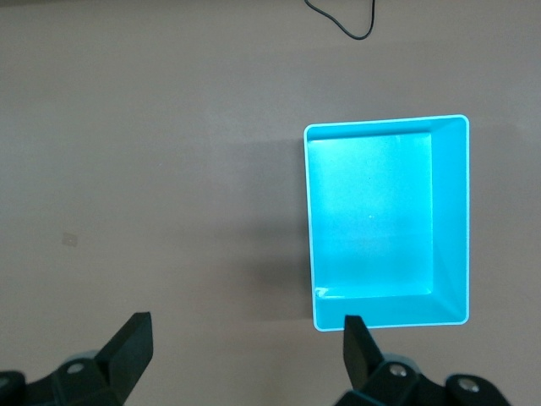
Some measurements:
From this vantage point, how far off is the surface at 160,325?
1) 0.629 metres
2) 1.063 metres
1) 0.629 metres

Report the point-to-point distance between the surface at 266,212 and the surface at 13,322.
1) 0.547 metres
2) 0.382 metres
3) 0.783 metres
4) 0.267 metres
1) 0.547 metres

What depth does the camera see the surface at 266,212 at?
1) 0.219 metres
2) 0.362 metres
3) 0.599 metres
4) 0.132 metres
3) 0.599 metres

